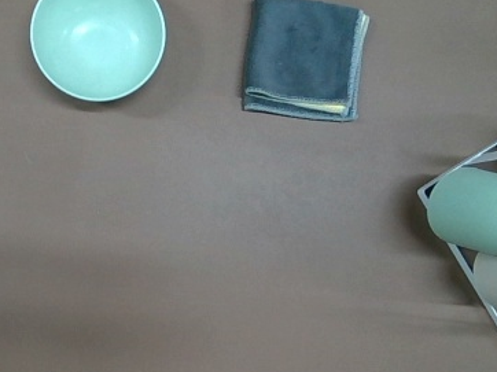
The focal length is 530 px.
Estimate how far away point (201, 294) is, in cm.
58.4
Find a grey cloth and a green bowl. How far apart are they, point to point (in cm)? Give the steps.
Grey cloth: at (302, 62), depth: about 56.9 cm
Green bowl: at (98, 35), depth: about 57.2 cm
Offset across the image: about 22.2 cm
Depth offset = 57.2 - 56.9 = 0.3 cm
Total distance = sqrt(offset across the image^2 + depth offset^2) = sqrt(22.2^2 + 0.3^2) = 22.2 cm
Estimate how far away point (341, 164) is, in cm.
58.3
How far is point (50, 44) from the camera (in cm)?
55.0
